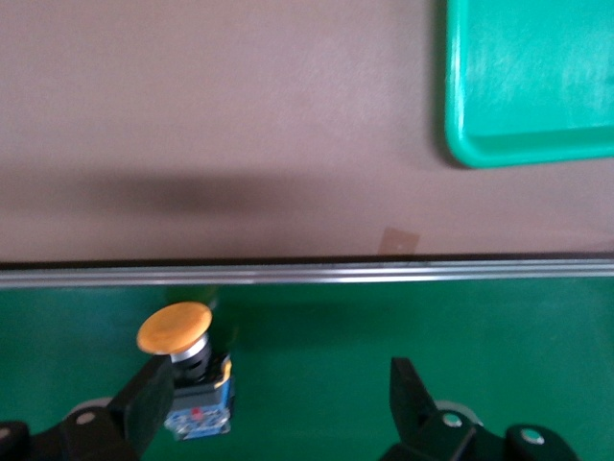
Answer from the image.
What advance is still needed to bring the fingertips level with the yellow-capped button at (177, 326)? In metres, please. Around 0.054 m forward.
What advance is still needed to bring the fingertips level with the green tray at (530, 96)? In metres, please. Around 0.121 m forward.
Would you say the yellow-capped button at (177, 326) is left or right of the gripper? Left, judging by the image.
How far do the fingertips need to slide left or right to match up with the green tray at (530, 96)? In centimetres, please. Just about 17.3 cm to the right.
